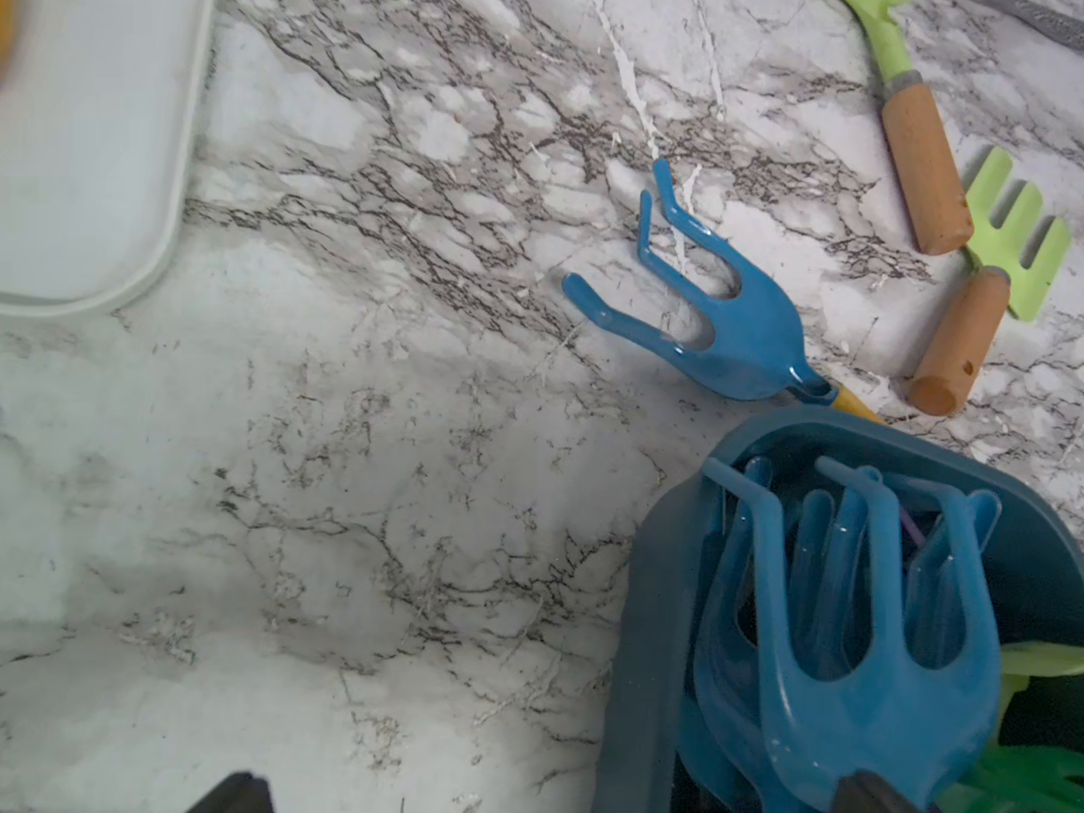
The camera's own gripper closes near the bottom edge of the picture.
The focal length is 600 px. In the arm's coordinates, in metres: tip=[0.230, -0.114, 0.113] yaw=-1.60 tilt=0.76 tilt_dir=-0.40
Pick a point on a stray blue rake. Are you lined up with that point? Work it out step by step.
Stray blue rake: pixel (721, 325)
Spot straight below the gripper: (435, 705)
Error right in the picture: about 0.107 m
Error up in the picture: about 0.132 m
Picture right, in the arm's axes = (cos(yaw), sin(yaw)) = (cos(-1.60), sin(-1.60)) = (-0.029, -1.000)
Picture up, in the arm's axes = (-sin(yaw), cos(yaw)) = (1.000, -0.029)
Move = error right * picture right + error up * picture up = 0.107 * (-0.029, -1.000) + 0.132 * (1.000, -0.029) = (0.129, -0.111) m
New position = tip + move = (0.230, -0.114) + (0.129, -0.111) = (0.359, -0.225) m
Distance to move = sqrt(0.129^2 + (-0.111)^2) = 0.170 m
Lined up (within 0.02 m)? 0.170 >= 0.02, so no
